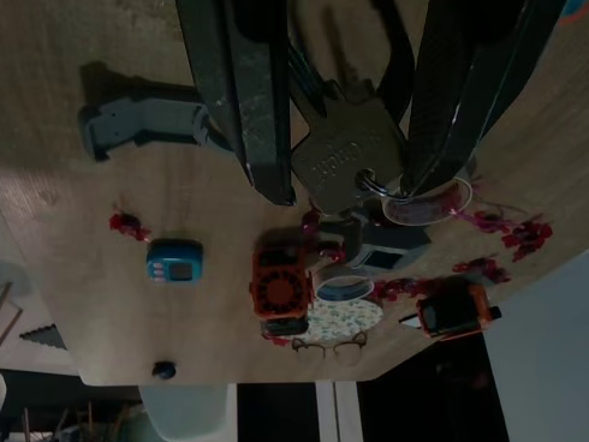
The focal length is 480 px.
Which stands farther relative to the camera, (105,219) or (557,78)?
(105,219)

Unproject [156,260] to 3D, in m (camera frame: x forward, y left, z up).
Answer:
(0.488, 0.139, -0.040)

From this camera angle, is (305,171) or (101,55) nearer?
(305,171)

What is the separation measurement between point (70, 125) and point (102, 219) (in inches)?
4.87

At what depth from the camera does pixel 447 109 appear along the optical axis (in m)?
0.08

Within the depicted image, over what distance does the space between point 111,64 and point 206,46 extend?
272 mm

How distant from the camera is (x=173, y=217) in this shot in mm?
461

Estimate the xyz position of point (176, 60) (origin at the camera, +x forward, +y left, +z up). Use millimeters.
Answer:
(311, 75, 101)

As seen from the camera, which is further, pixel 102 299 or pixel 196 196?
pixel 102 299

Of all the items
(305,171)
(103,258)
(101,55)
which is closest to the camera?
(305,171)

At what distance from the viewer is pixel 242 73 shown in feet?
0.23

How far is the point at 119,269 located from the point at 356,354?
1.665 ft

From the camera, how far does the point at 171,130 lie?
0.36 meters

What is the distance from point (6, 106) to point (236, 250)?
0.26 metres

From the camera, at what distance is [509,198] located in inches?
18.87

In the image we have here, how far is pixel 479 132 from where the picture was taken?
0.275 ft

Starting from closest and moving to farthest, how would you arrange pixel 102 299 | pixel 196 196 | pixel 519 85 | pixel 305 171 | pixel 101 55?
pixel 519 85, pixel 305 171, pixel 101 55, pixel 196 196, pixel 102 299

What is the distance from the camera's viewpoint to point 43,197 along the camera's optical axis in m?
0.42

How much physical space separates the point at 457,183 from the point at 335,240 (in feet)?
0.45

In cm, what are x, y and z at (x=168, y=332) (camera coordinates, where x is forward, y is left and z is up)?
(72.0, 19.0, -16.9)

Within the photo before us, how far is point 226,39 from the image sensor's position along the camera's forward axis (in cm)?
6.7

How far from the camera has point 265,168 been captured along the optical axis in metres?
0.09

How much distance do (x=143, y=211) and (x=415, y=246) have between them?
0.870 feet
